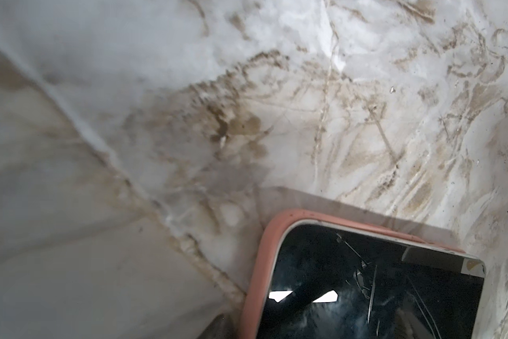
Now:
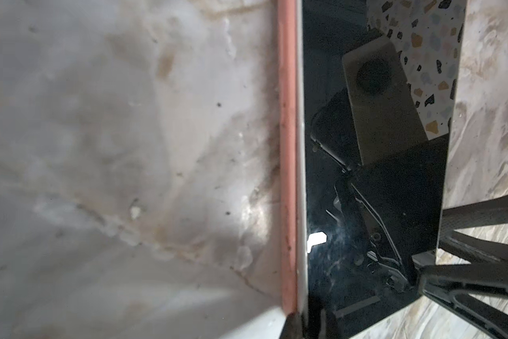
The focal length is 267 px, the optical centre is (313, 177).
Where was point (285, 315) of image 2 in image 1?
out of view
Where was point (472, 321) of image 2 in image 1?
out of view
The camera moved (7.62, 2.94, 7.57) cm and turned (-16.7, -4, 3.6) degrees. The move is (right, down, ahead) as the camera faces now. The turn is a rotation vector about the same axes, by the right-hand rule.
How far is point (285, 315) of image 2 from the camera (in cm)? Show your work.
Same point in image 1: out of view, so can't triangulate
Depth by eye ~ 10.7 cm
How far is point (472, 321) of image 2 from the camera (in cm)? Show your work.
Same point in image 1: out of view, so can't triangulate
Depth by eye ~ 11.6 cm
